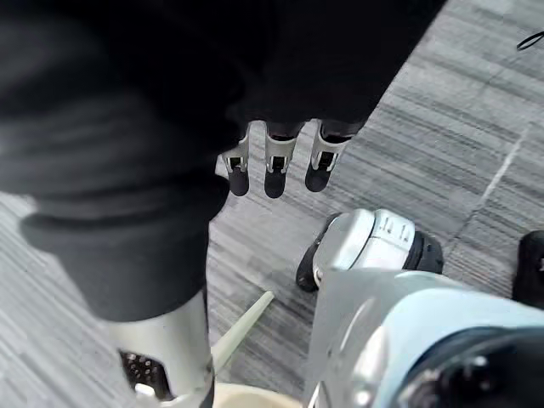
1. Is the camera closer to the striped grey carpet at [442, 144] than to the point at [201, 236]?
No.
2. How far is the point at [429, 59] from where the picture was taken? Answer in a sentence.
That's 20.4 in.
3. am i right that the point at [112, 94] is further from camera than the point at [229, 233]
No.
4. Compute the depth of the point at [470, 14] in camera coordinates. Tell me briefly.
Estimated at 19.8 in.
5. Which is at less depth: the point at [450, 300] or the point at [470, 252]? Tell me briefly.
The point at [450, 300], by the look of it.
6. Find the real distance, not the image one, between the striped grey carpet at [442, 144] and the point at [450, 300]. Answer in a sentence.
I'd say 20.4 in.
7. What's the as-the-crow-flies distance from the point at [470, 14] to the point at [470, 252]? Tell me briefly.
Roughly 18.6 in in a straight line.
